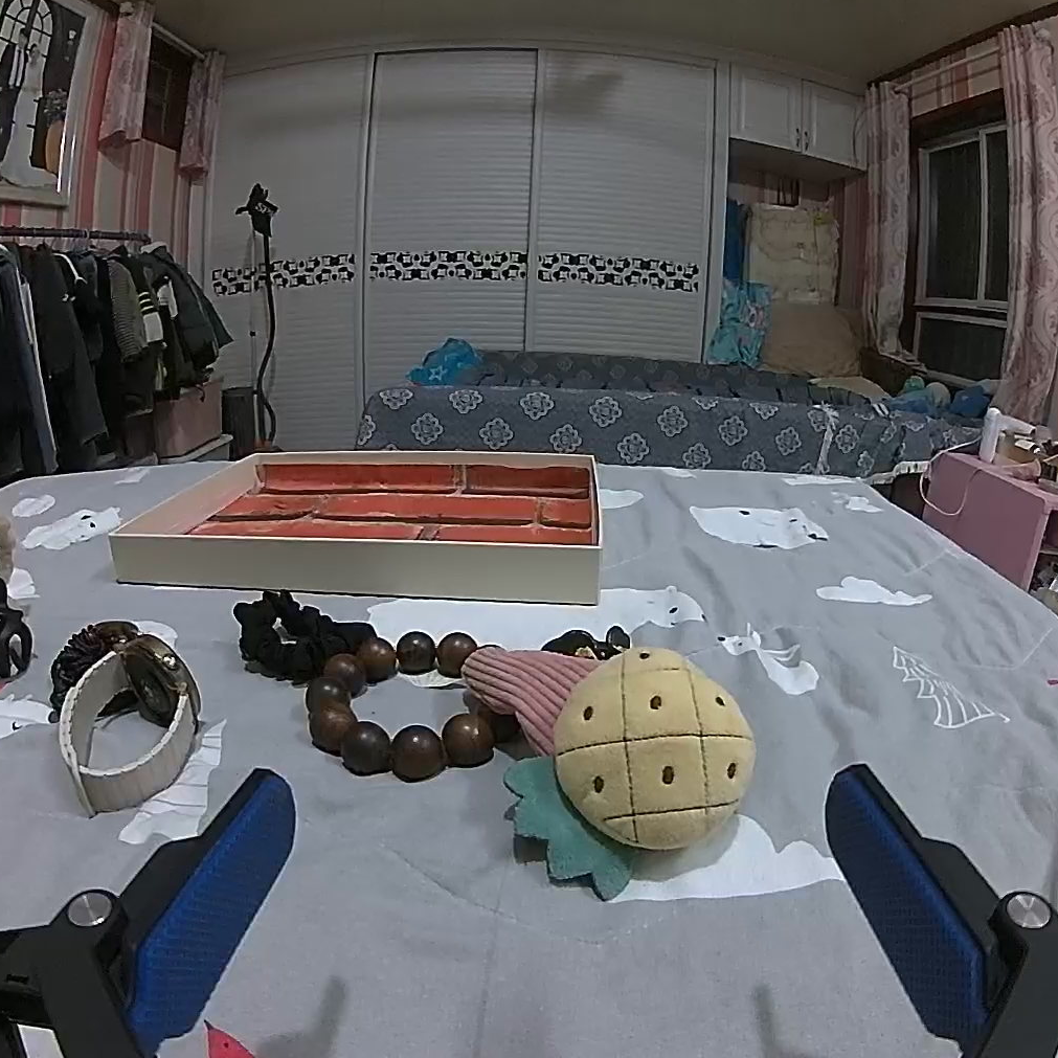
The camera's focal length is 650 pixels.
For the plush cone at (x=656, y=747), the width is 6.0 centimetres.
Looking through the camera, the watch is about 23.0 centimetres away.
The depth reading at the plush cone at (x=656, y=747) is 17.6 centimetres.
